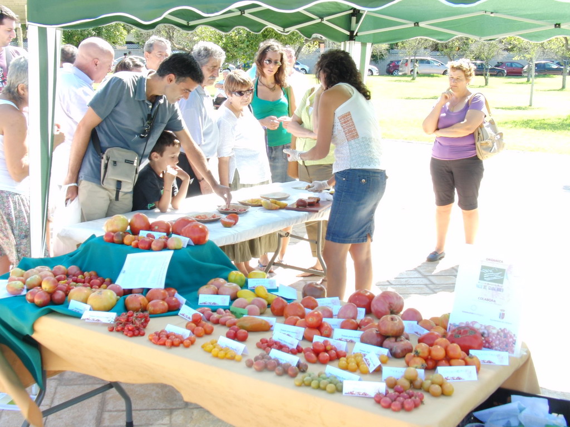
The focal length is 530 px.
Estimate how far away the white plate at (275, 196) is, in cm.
391.6
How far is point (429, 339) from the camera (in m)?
1.921
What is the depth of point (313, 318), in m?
2.061
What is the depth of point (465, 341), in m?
1.915
